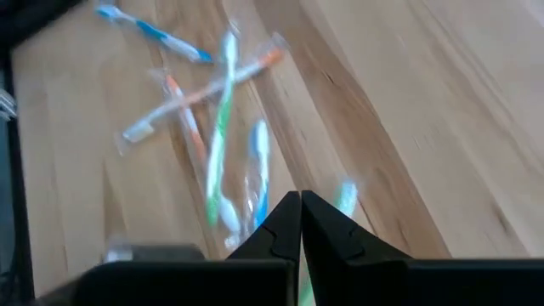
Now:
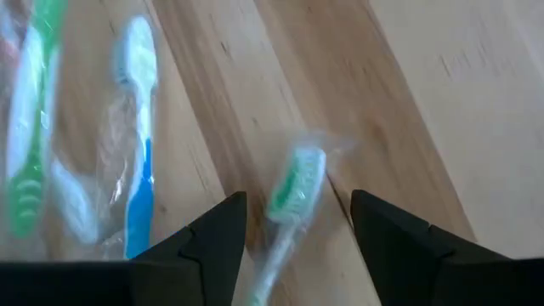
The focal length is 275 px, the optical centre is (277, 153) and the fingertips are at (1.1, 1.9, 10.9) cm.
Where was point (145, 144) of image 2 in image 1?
[267, 183]
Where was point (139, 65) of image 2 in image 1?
[262, 143]
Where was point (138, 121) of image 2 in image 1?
[262, 172]
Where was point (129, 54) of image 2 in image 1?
[258, 138]
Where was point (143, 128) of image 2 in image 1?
[265, 175]
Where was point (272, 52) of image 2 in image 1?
[327, 136]
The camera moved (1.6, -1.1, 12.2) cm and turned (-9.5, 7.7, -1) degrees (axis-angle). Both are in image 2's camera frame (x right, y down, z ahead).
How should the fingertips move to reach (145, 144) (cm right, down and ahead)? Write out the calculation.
In image 1: (267, 183)
Lens distortion: small
Without the rotation = (267, 183) rotated by (9.5, -7.7, 1) degrees = (229, 137)
Parallax in x = 229 - 145 = 84 px
Pixels from centre = 229 - 277 = -48 px
Depth = (focal length · move right - pixels from centre · move ahead) / parallax = (275 · 1.6 - (-48) · 12.2) / 84 = (440 - (-585.6)) / 84 = 1025.6 / 84 = 12.2 cm
Right of the camera = (x - centre x) · depth / focal length = (145 - 277) · 12.2 / 275 = -5.9 cm
Down from the camera = (y - centre y) · depth / focal length = (144 - 153) · 12.2 / 275 = -0.4 cm
From the fingertips = (right, down, depth) - fingertips = (-5.9, -0.4, 12.2) - (1.1, 1.9, 10.9) = (-7.0, -2.3, 1.3) cm
Would the fingertips close on that exact spot? no
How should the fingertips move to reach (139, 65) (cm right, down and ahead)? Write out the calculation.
In image 1: (262, 143)
Lens distortion: small
Without the rotation = (262, 143) rotated by (9.5, -7.7, 1) degrees = (224, 95)
Parallax in x = 224 - 139 = 85 px
Pixels from centre = 224 - 277 = -53 px
Depth = (focal length · move right - pixels from centre · move ahead) / parallax = (275 · 1.6 - (-53) · 12.2) / 85 = (440 - (-646.6)) / 85 = 1086.6 / 85 = 12.8 cm
Right of the camera = (x - centre x) · depth / focal length = (139 - 277) · 12.8 / 275 = -6.4 cm
Down from the camera = (y - centre y) · depth / focal length = (65 - 153) · 12.8 / 275 = -4.1 cm
From the fingertips = (right, down, depth) - fingertips = (-6.4, -4.1, 12.8) - (1.1, 1.9, 10.9) = (-7.5, -6.0, 1.9) cm
Would the fingertips close on that exact spot? no
